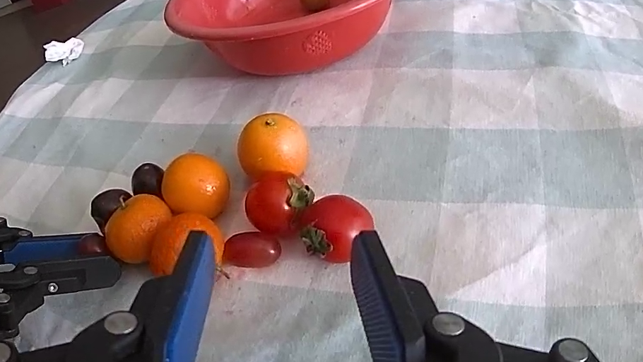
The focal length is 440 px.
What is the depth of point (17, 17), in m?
2.827
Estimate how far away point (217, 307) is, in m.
0.192
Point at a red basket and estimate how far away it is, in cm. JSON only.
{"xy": [240, 6], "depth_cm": 38.8}
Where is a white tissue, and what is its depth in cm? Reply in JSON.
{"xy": [71, 48], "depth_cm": 45.3}
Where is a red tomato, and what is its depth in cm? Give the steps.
Location: (334, 220)
Opposite edges: (314, 253), (353, 199)
Size in the image = √((353 − 314)² + (253 − 199)²) = 67 px
Actual size ≈ 2.9 cm
Depth = focal length × actual size / size in the image = 440 × 2.9 / 67 = 19.0 cm
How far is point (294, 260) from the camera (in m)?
0.201
